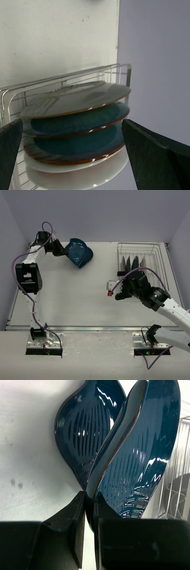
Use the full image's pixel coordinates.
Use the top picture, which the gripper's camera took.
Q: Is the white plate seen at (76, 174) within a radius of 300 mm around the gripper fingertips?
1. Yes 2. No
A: 1. Yes
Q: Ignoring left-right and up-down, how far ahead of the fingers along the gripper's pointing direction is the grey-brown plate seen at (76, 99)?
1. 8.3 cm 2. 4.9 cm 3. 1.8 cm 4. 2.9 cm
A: 1. 8.3 cm
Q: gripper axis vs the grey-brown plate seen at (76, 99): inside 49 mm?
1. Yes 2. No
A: 2. No
